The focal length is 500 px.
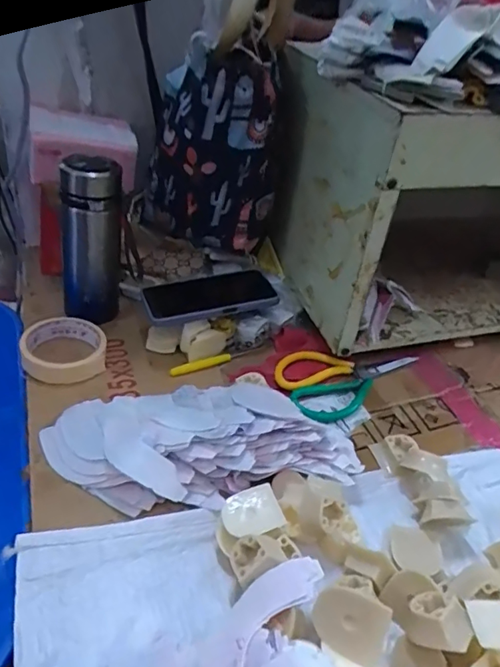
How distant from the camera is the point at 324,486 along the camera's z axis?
0.444 meters

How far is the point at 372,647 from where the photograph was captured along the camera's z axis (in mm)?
337

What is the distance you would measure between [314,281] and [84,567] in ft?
1.336

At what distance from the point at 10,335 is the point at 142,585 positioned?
0.496 meters

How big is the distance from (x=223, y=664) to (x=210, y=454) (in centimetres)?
17.4

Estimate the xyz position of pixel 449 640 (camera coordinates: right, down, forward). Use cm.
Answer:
(13.5, 20.7, 34.1)

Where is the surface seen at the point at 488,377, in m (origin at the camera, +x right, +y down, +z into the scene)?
(0.311, 0.058, 0.657)

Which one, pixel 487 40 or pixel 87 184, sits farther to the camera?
pixel 87 184

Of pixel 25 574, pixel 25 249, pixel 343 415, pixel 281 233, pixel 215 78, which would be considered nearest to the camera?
pixel 25 574

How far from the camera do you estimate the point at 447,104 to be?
0.455 meters

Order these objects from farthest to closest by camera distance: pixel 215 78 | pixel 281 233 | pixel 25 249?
pixel 25 249
pixel 281 233
pixel 215 78

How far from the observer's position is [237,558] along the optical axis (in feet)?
1.292

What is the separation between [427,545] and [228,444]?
20.0 centimetres

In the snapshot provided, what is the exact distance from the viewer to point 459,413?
0.597 m

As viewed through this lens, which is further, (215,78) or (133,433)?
(215,78)

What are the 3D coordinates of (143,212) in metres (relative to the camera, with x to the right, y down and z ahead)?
(-0.145, -0.165, 0.690)

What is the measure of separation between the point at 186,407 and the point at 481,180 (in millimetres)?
378

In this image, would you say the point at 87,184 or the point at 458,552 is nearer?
the point at 458,552

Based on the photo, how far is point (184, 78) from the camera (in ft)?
1.839

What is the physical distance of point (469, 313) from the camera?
68.5cm

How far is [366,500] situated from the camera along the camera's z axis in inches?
19.57

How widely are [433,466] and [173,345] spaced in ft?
1.068

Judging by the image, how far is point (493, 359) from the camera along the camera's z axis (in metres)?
0.687
